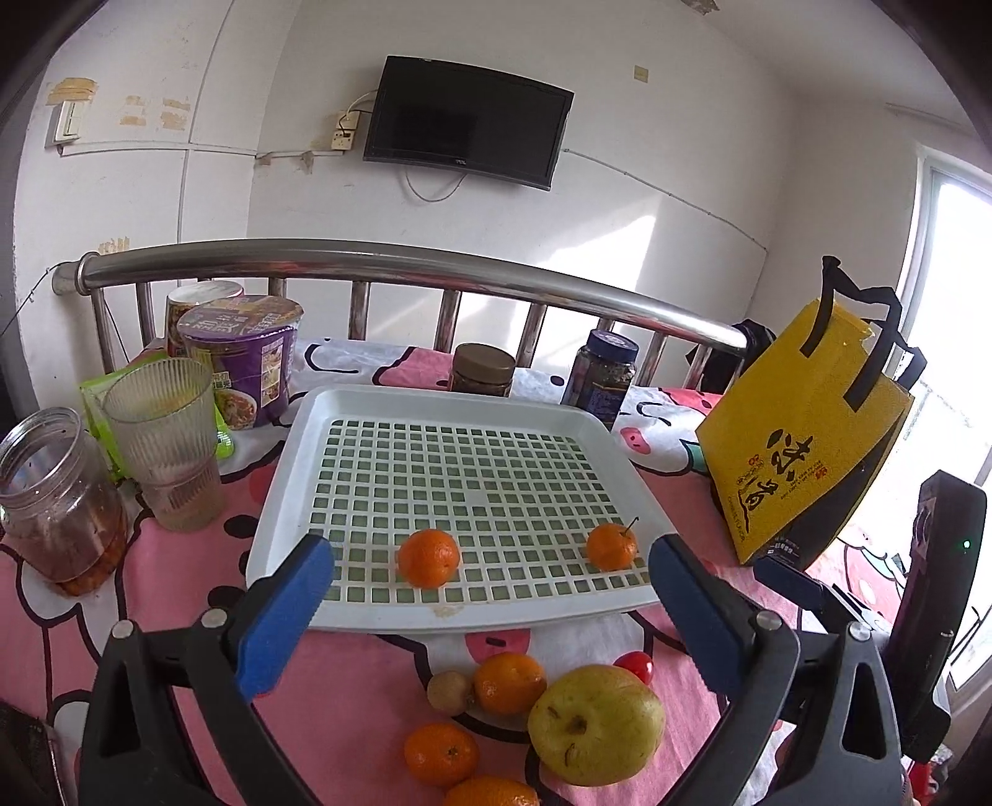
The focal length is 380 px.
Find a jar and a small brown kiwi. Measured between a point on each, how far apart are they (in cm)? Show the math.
Jar: pixel (601, 376), depth ~ 41.6 cm
Small brown kiwi: pixel (449, 689), depth ~ 16.5 cm
Difference in the image plane ~ 24.4 cm
Depth difference = 41.6 - 16.5 = 25.1 cm
Straight-line distance = sqrt(difference in the image plane**2 + depth difference**2) = sqrt(24.4**2 + 25.1**2) = 35.0 cm
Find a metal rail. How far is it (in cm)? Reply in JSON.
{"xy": [287, 258], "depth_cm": 45.8}
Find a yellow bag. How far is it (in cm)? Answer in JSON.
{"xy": [814, 407], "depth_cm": 28.0}
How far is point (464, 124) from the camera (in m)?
1.090
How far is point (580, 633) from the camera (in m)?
0.231
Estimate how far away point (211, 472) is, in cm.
22.3
